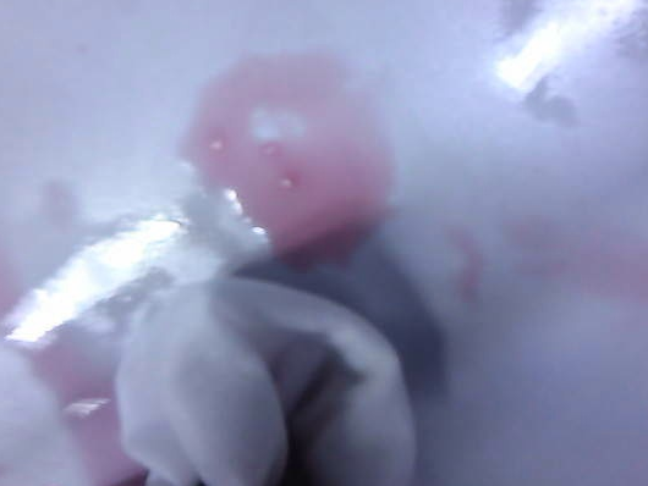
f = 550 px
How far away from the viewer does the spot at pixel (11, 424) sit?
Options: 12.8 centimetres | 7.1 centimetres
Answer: 12.8 centimetres
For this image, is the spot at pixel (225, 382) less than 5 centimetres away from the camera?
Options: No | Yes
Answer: No
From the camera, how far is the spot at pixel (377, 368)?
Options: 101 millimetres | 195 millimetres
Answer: 101 millimetres
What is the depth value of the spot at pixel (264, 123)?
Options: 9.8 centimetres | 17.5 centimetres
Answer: 9.8 centimetres
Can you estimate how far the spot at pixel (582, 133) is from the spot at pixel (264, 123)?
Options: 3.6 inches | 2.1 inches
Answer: 2.1 inches
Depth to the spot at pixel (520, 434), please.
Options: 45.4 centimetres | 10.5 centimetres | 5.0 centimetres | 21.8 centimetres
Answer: 10.5 centimetres
